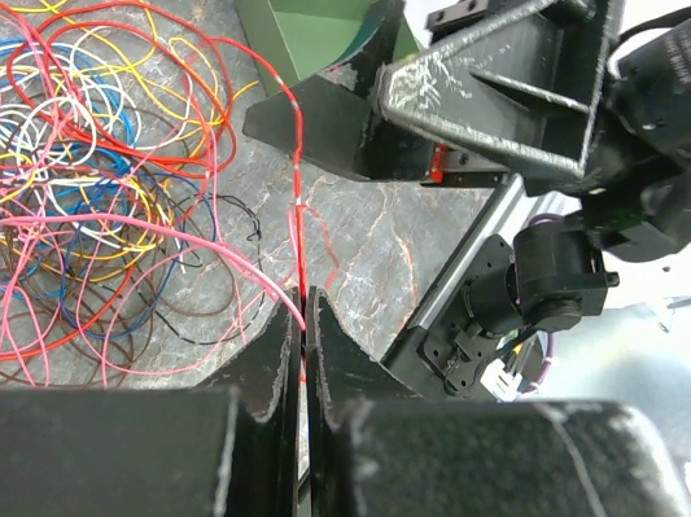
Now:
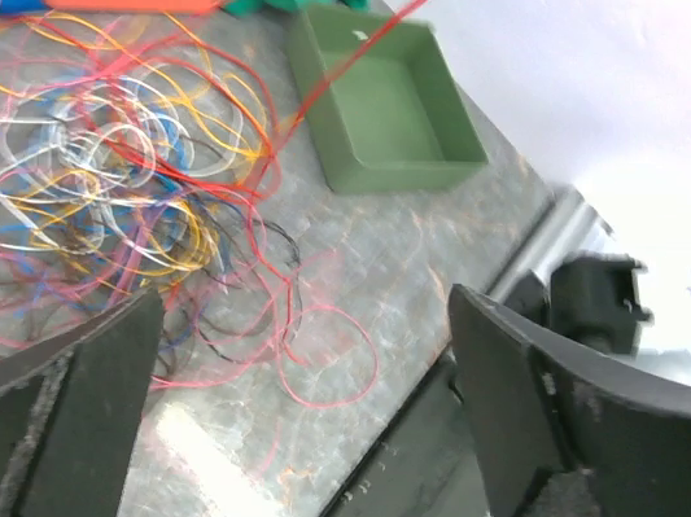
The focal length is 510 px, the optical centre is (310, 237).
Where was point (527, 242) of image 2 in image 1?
[490, 206]
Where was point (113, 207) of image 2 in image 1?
[53, 188]
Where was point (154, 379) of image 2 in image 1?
[112, 366]
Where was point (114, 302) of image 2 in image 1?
[63, 289]
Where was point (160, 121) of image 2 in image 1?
[101, 90]
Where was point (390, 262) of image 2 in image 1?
[355, 230]
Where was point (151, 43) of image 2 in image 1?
[87, 4]
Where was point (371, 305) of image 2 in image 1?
[336, 275]
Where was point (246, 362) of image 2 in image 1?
[211, 344]
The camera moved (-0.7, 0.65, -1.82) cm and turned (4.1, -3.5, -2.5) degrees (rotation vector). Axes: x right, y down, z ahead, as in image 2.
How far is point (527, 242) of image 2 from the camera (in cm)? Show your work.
Match in image 1: (490, 206)
Lens distortion: small
With the camera's turn undone = (490, 206) rotated by (-4.1, 3.5, 2.5) degrees = (526, 251)
Shift in y = 251 - 242 = 9 px, too small to triangulate
Depth ≈ 63.0 cm
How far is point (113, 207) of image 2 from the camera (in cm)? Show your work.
Match in image 1: (53, 188)
Lens distortion: small
With the camera's turn undone = (53, 188) rotated by (-4.1, 3.5, 2.5) degrees = (94, 215)
Shift in x = 94 - 113 = -19 px
Pixels from centre = 94 - 310 = -216 px
Depth = (focal length * move right - pixels from centre * move ahead) / shift = (510 * (-0.7) - (-216) * (-1.82)) / (-19) = (-357 - 393.12) / (-19) = -750.12 / (-19) = 39.5 cm
